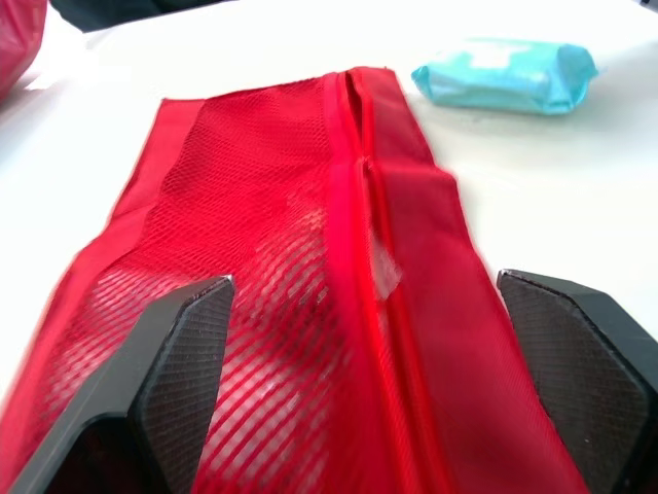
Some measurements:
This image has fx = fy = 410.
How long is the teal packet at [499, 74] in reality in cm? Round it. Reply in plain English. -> 9 cm.
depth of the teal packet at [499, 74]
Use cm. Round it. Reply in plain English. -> Looks like 22 cm.
